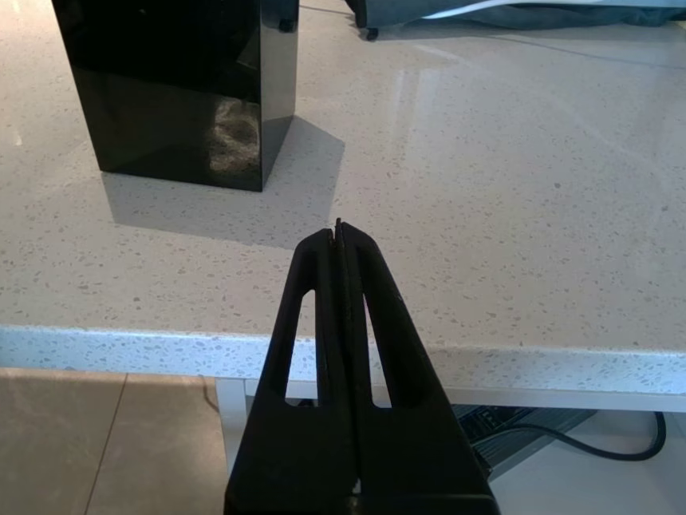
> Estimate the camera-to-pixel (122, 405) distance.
about 44.0 inches
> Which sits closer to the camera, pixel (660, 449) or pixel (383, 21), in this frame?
pixel (383, 21)
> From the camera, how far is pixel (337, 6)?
about 26.4 inches
